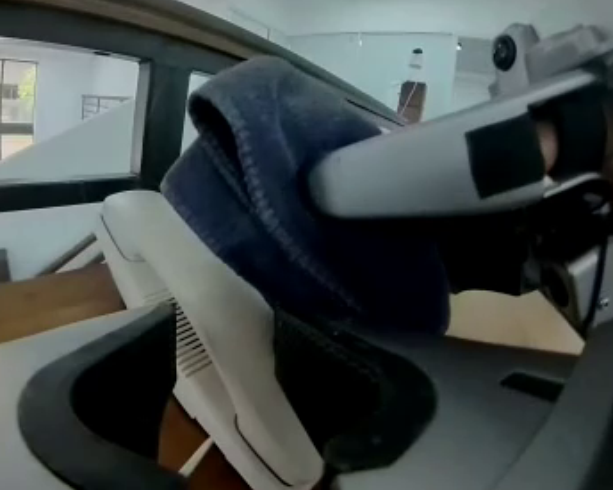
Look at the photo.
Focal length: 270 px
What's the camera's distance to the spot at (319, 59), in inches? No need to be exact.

Roughly 168 inches.

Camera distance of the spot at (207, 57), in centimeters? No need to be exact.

Approximately 28 centimeters.

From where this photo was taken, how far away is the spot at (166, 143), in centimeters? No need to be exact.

It's roughly 30 centimeters from the lens.

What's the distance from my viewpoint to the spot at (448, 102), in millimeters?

3507 millimeters, roughly.

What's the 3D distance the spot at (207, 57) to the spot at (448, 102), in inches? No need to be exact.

Approximately 168 inches.

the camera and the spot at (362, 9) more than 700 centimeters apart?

no

